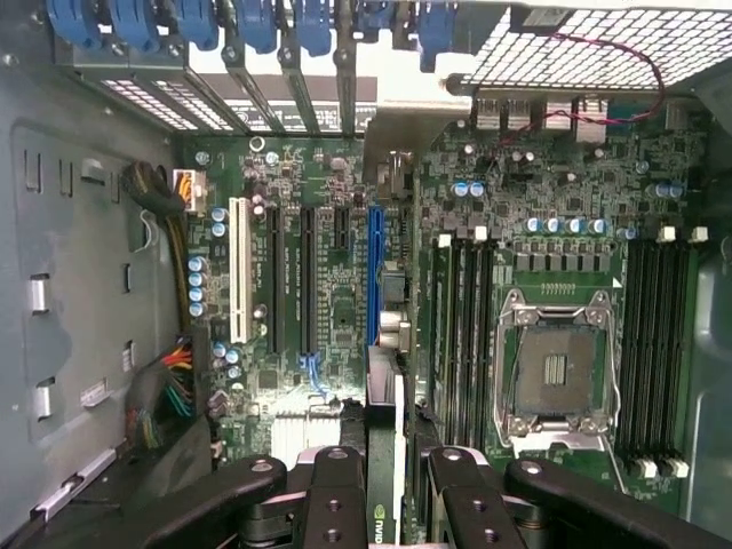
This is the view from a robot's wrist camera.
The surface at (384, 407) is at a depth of 5.2 inches.
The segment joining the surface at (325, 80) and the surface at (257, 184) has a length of 4.2 inches.
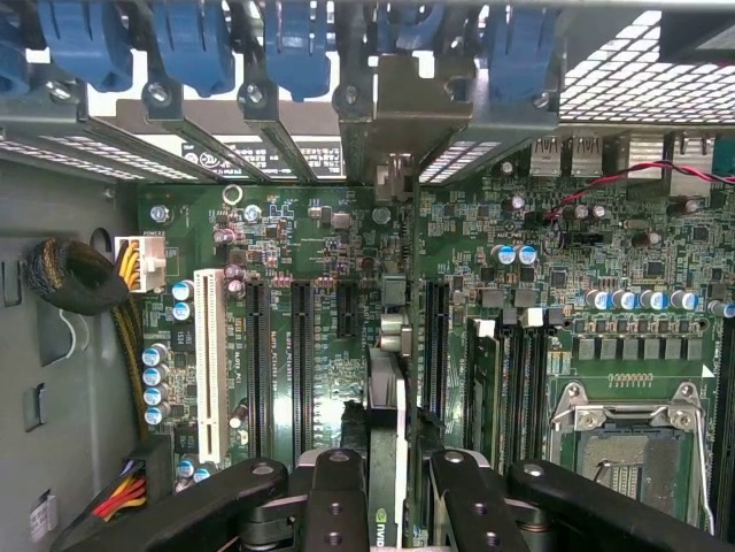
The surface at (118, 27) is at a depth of 3.3 inches.
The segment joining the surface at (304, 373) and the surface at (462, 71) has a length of 6.1 inches.
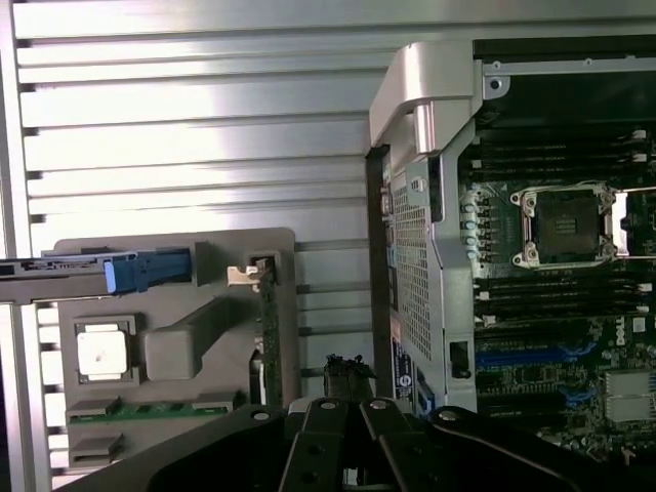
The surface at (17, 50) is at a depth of 14.5 inches.
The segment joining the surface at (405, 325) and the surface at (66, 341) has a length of 12.0 inches.
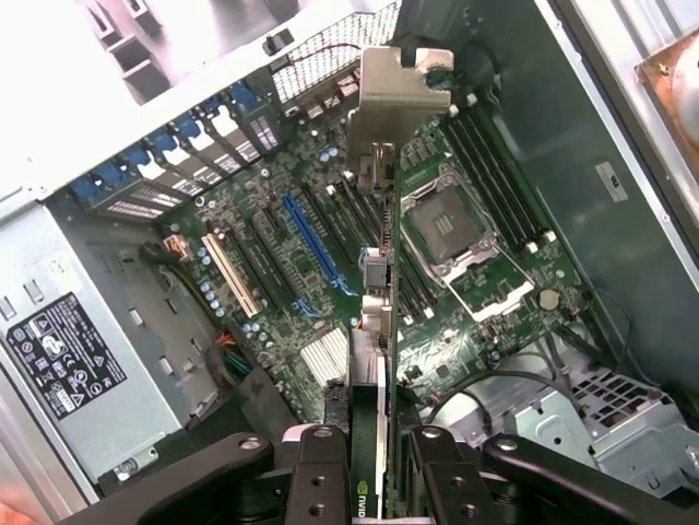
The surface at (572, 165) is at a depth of 13.1 inches.
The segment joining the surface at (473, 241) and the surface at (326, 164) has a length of 6.2 inches.
